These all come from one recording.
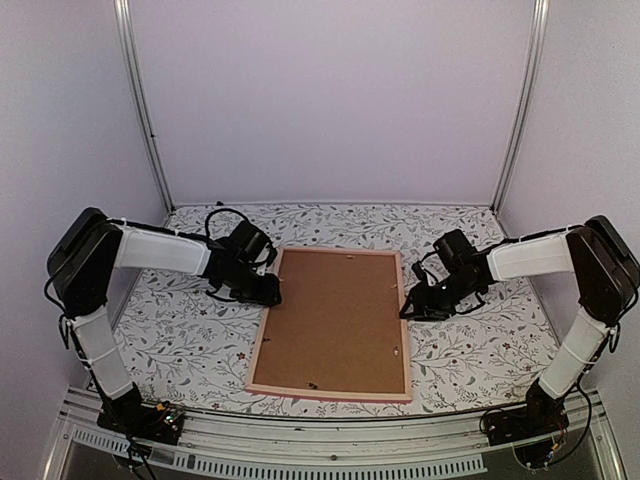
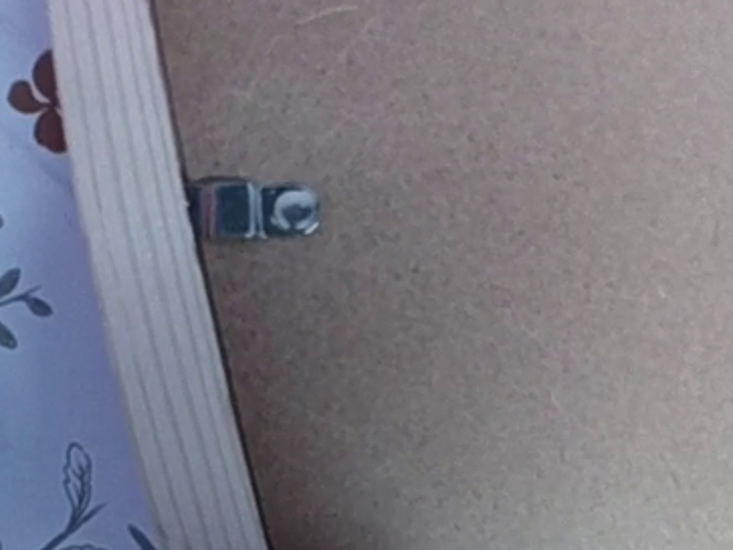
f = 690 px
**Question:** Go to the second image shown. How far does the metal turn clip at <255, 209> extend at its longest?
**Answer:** 0.019 m

